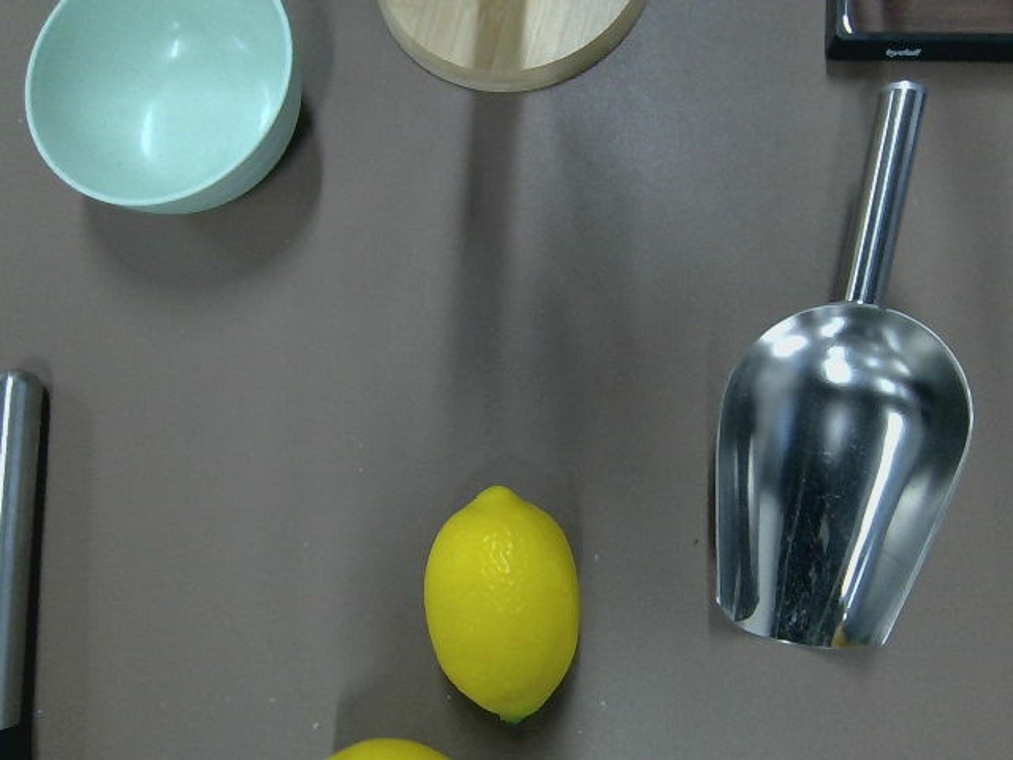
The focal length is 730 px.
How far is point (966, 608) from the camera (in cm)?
31.7
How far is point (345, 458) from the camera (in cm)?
36.2
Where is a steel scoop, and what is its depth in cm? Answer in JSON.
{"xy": [839, 477], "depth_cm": 30.8}
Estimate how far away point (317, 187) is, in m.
0.386
